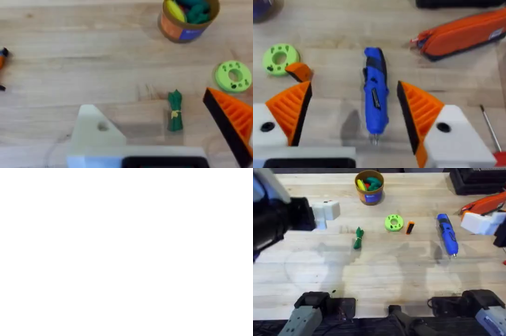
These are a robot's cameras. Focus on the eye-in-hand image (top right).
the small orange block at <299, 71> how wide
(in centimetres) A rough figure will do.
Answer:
4 cm.
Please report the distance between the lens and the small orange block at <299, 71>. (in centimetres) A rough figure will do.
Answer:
39 cm.
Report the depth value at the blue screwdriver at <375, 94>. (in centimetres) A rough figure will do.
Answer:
39 cm.
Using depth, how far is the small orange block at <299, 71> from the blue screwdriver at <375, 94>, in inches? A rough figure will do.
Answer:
7 in.
